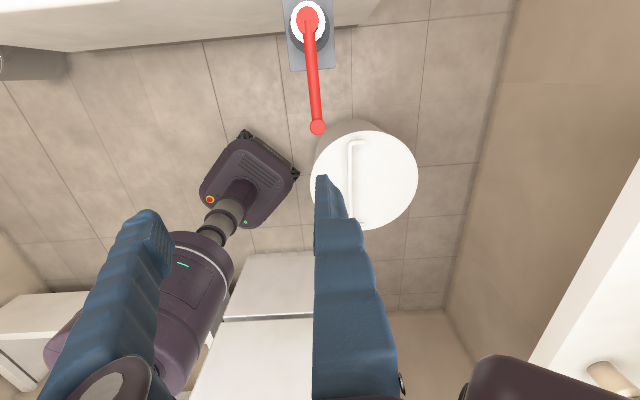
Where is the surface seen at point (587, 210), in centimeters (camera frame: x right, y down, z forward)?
(99.9, 3.9, 87.9)

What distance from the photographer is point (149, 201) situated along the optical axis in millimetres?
1614

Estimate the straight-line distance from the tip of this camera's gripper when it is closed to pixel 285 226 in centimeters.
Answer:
154.4

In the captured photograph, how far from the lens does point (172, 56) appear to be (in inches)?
48.40

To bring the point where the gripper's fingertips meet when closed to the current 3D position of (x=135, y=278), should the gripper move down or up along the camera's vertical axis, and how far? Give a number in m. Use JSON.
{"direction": "down", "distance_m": 0.043}

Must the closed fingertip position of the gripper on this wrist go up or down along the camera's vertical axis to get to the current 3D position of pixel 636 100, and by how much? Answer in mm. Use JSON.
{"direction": "up", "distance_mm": 301}

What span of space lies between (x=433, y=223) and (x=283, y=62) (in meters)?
1.42

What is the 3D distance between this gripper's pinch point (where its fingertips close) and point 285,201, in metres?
1.44

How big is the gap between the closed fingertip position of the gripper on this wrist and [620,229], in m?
0.68

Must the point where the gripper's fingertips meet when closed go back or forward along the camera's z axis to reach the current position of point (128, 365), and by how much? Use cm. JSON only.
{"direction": "back", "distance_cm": 12.1}

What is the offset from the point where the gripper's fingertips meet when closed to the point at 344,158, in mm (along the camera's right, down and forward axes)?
(106, -173, 810)

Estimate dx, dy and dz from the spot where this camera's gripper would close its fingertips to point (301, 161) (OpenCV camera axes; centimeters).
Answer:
(-11.5, -23.9, 129.1)

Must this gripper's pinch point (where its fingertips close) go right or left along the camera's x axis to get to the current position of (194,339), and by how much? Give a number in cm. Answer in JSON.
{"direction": "left", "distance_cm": 29.7}

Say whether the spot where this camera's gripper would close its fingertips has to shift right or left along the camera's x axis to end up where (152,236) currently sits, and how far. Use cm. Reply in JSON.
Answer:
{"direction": "left", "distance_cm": 10.3}

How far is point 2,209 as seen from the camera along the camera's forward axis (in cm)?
164.4

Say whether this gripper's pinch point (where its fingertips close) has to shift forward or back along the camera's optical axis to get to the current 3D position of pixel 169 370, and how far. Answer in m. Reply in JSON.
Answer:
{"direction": "forward", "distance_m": 0.315}

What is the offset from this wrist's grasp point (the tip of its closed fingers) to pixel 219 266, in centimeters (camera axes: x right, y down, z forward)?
(-30.9, 20.9, 53.3)

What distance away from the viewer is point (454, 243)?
5.811ft

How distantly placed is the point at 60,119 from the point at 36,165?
15.94 inches

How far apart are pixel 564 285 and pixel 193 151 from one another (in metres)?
1.98
